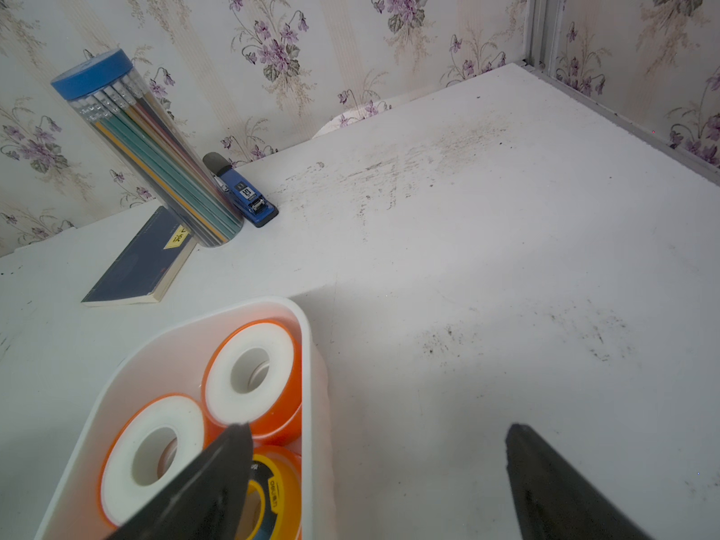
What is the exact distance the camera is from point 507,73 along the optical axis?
0.486 m

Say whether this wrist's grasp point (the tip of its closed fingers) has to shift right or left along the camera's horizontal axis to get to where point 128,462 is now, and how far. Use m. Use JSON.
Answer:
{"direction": "left", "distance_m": 0.153}

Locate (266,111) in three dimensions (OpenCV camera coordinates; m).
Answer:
(-0.167, -0.266, 0.552)

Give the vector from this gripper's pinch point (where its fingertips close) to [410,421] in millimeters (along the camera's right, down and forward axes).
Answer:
(32, 50, 119)

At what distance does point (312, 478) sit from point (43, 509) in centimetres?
27.6

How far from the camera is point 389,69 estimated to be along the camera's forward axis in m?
0.535

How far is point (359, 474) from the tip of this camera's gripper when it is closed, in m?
0.134

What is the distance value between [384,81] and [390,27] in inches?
2.91

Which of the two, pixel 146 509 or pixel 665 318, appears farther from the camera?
pixel 665 318

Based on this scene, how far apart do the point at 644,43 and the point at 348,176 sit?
0.403m

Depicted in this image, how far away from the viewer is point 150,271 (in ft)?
1.348

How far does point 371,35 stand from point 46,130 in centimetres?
56.4

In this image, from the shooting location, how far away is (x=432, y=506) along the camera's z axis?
0.182 m

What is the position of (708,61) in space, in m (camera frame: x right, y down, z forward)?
(0.369, -0.205, 0.303)

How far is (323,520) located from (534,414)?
0.464 feet

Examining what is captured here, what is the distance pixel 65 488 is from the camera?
0.191 meters

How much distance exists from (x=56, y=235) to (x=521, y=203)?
86.2 centimetres

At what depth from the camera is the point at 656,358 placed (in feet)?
0.627

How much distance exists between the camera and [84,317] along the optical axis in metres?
0.410

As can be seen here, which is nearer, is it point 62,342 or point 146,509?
point 146,509

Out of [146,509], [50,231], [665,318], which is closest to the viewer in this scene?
[146,509]

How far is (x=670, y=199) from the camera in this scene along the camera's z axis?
0.843 ft

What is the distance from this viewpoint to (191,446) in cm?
19.6

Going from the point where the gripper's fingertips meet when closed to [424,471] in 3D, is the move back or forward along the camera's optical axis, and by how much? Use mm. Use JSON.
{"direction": "forward", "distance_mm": 98}

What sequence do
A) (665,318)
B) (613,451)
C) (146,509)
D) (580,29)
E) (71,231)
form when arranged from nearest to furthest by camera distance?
(146,509), (613,451), (665,318), (580,29), (71,231)

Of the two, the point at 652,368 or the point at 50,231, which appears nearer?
the point at 652,368

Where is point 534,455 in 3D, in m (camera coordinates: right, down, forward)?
(0.046, 0.045, 0.078)
